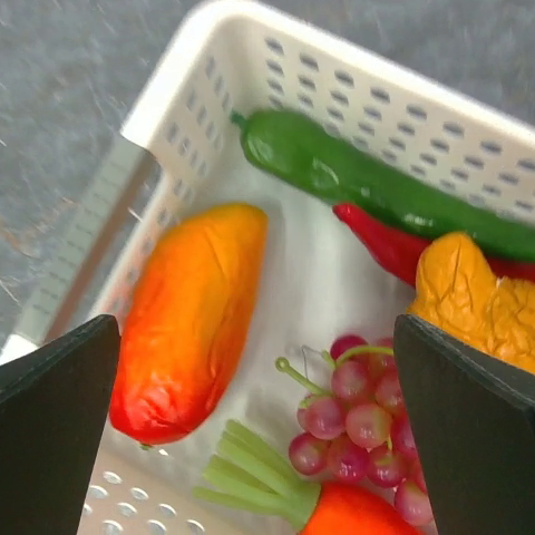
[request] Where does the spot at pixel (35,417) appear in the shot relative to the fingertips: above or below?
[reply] The spot at pixel (35,417) appears below the fingertips in the shot.
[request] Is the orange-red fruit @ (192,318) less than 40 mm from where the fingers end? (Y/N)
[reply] N
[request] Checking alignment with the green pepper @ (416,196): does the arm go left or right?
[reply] It's right for the green pepper @ (416,196).
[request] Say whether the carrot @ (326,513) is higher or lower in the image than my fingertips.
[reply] The carrot @ (326,513) is lower in the image.
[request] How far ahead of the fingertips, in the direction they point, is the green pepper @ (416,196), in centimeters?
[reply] Close to 8.4 cm.
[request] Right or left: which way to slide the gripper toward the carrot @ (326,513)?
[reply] Right, judging by the image.
